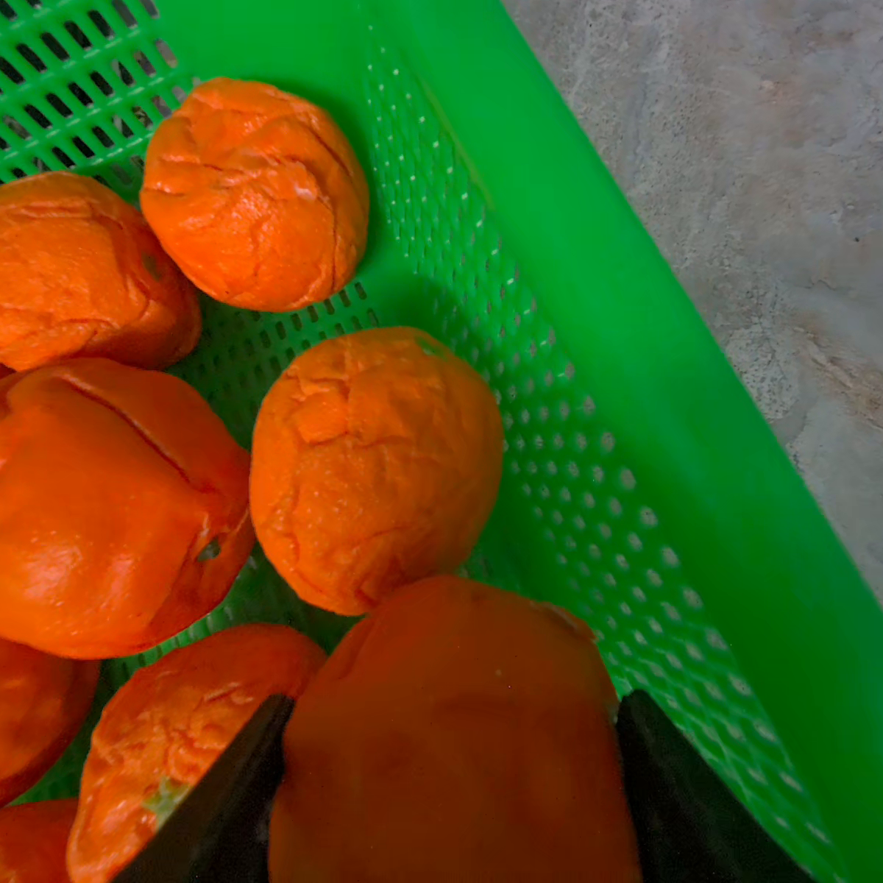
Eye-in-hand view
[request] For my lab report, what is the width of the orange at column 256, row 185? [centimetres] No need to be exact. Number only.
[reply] 6
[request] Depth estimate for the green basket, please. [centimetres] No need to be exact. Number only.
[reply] 9
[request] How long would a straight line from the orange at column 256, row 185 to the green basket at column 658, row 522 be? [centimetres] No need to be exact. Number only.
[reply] 13
